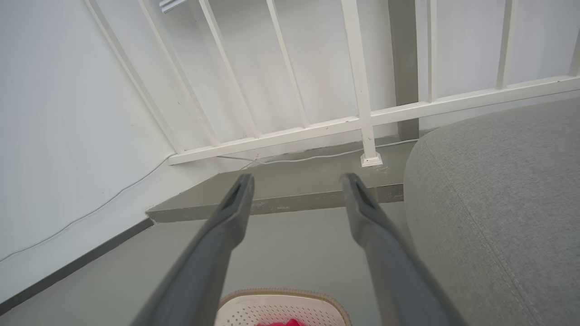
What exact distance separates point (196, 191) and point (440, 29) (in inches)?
44.32

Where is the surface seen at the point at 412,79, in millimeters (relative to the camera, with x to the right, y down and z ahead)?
(441, -301, 797)

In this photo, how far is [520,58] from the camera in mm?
607

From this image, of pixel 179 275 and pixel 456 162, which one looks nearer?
pixel 179 275

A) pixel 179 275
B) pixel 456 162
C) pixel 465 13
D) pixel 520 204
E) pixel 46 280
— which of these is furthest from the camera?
pixel 46 280

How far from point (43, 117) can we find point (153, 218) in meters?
0.554

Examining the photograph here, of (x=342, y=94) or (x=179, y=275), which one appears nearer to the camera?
(x=179, y=275)

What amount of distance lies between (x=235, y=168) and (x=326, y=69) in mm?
629

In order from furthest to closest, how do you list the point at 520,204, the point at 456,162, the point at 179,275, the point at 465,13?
the point at 465,13 → the point at 456,162 → the point at 520,204 → the point at 179,275

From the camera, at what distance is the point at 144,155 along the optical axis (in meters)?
0.929

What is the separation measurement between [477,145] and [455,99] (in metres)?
0.412

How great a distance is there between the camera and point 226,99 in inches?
41.15

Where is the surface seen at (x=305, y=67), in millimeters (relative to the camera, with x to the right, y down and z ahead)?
(63, -389, 906)

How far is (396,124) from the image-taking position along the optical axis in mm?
926

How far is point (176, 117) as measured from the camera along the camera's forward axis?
37.26 inches

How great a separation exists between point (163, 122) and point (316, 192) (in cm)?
66.4

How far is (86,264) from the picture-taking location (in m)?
0.925

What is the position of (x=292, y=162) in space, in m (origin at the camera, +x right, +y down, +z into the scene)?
(0.011, 0.002, 0.990)

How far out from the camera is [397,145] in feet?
2.795

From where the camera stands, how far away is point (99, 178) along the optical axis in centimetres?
86.8

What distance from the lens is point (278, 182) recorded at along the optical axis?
890 mm

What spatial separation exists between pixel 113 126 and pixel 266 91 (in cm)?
61.9
